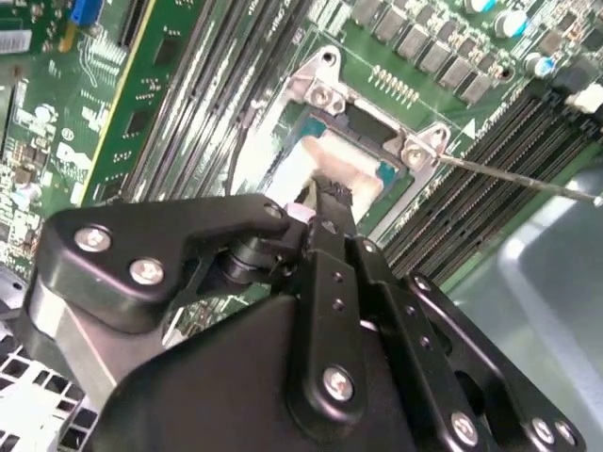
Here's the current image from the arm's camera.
the depth at the spot at pixel (160,173)? (Unit: meters)
Answer: It's about 0.17 metres away.
the spot at pixel (470,387) vs the spot at pixel (40,145), which is further away
Answer: The spot at pixel (40,145), it's more distant.
Tell me which of the spot at pixel (180,157) and the spot at pixel (294,46) is more distant from the lens.
Answer: The spot at pixel (180,157) sits farther back.
i need the depth for the spot at pixel (387,247)
(Unit: meters)
Answer: Its depth is about 0.19 metres.
